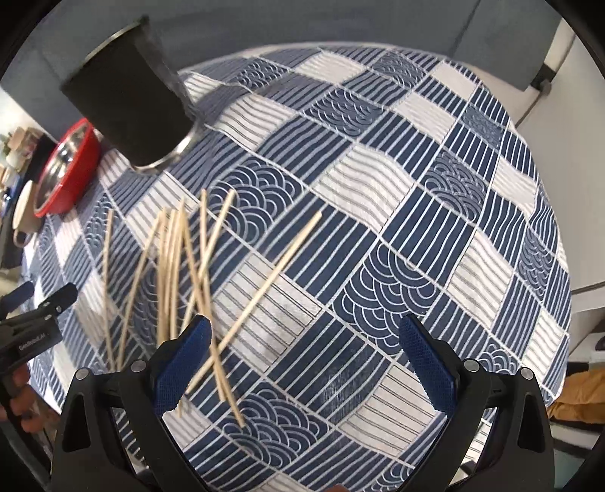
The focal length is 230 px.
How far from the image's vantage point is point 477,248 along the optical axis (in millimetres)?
176

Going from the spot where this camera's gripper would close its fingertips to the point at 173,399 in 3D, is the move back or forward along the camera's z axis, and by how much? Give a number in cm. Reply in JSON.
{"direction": "back", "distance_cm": 6.7}

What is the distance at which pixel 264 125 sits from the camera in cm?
22.5

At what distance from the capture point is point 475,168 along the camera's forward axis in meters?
0.199

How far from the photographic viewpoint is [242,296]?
0.181m

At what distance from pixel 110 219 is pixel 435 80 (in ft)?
1.611

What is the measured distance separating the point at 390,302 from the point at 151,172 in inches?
11.17

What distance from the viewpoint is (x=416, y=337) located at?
0.290 feet

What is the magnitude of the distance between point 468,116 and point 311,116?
8.93 inches

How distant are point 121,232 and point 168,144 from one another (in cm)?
11.2

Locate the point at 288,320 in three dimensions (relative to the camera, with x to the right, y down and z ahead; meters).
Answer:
(-0.010, 0.053, 0.174)

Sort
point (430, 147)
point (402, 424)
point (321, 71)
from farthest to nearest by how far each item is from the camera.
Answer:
point (321, 71) > point (430, 147) > point (402, 424)

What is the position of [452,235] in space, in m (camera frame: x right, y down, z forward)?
(0.139, -0.016, 0.182)

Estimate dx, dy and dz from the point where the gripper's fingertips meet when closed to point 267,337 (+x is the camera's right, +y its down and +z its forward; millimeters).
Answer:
(-27, 30, 43)

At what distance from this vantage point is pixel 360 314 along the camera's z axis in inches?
6.76

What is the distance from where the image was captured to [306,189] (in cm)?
20.1

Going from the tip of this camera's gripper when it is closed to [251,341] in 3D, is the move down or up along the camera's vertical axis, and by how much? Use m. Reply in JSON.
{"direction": "down", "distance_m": 0.034}

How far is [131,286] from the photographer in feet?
0.621

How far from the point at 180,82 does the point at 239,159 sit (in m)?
0.119

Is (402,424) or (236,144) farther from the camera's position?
(236,144)

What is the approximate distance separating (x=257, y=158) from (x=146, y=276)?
16.1 cm

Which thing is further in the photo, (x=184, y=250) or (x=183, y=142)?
(x=183, y=142)

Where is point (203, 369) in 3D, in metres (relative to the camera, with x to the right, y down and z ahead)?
(-0.082, 0.098, 0.165)

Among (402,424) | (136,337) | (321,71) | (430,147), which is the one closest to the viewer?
(402,424)

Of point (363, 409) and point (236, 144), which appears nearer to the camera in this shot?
point (363, 409)

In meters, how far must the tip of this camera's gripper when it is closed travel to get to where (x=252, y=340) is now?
0.068

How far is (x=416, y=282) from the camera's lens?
175mm
